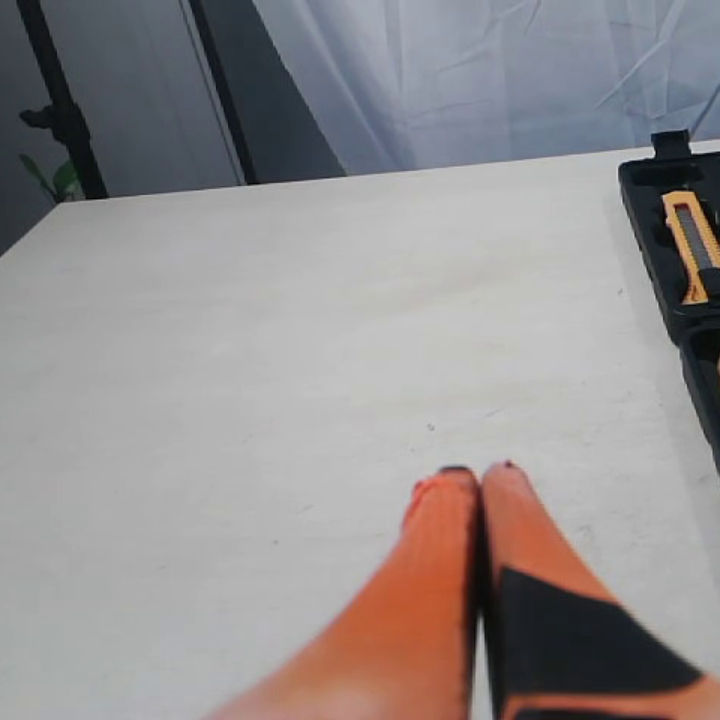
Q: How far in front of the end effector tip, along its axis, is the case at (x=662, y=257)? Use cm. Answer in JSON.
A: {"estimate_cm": 38.1}
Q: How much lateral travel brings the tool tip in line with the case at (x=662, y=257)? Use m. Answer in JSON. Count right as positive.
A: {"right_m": 0.128}
